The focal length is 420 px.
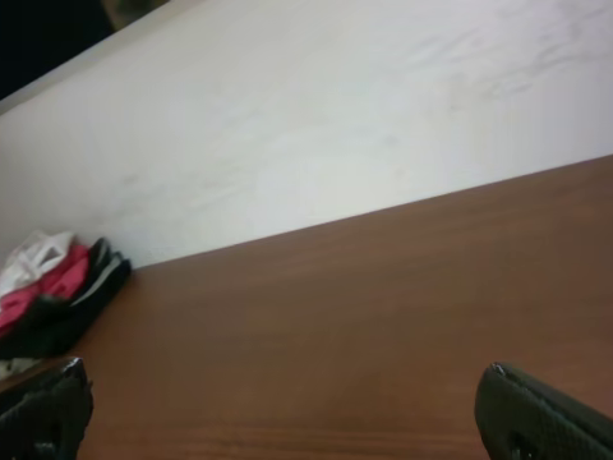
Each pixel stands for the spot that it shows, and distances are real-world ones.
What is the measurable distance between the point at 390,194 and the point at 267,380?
341 millimetres

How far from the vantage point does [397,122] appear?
1.872 feet

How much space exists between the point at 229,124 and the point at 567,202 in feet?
1.49

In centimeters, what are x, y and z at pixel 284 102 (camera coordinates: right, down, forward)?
(-3.3, -18.2, 59.3)

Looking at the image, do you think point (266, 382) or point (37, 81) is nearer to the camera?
point (266, 382)

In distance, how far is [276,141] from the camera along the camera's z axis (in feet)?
2.05

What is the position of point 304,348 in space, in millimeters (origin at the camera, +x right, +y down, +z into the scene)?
(-3, 119, 418)

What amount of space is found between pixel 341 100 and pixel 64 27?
0.49m

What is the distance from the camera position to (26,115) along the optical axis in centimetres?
70.7

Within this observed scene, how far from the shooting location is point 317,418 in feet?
1.10

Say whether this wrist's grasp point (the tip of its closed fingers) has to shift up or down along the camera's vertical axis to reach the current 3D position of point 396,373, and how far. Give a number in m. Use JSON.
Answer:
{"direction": "down", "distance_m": 0.084}

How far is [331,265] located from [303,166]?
0.566 ft

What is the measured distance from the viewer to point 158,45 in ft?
1.94

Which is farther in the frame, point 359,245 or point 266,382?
point 359,245

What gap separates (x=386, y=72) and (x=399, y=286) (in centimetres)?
28.2

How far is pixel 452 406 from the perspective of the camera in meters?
0.30

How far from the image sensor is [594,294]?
0.34m

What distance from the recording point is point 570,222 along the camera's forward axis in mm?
437

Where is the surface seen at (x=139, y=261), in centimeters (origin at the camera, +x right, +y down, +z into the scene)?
(-33.5, 6.3, 81.4)

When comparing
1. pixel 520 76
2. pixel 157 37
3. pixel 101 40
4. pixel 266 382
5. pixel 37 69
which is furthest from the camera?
pixel 37 69

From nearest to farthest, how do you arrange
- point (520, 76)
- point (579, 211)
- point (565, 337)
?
point (565, 337), point (579, 211), point (520, 76)

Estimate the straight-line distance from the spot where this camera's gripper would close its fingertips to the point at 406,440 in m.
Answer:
0.24

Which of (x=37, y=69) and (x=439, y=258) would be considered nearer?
(x=439, y=258)

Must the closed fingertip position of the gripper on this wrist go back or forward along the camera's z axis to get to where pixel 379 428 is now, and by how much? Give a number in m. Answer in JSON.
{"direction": "forward", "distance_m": 0.212}

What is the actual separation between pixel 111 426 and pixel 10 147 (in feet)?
1.99

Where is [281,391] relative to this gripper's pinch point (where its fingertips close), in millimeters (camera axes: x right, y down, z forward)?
(-18, 112, 281)

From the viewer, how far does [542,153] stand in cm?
54.8
